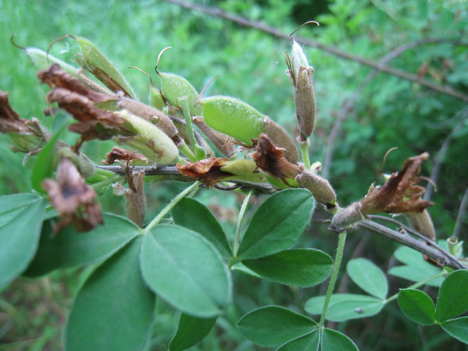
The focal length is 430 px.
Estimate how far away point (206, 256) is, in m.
0.082
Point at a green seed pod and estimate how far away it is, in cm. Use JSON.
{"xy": [245, 123], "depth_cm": 10.7}
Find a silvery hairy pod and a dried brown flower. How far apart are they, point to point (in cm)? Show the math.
Silvery hairy pod: pixel (302, 89), depth ≈ 11.5 cm
Dried brown flower: pixel (389, 196), depth ≈ 10.3 cm
Offset in the image plane ≈ 3.4 cm
Depth offset = 11.5 - 10.3 = 1.2 cm
Total distance = sqrt(offset in the image plane^2 + depth offset^2) = sqrt(3.4^2 + 1.2^2) = 3.6 cm
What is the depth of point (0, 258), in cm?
7.5
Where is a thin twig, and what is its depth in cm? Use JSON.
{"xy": [179, 176], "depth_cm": 11.5}
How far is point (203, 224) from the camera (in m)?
0.109
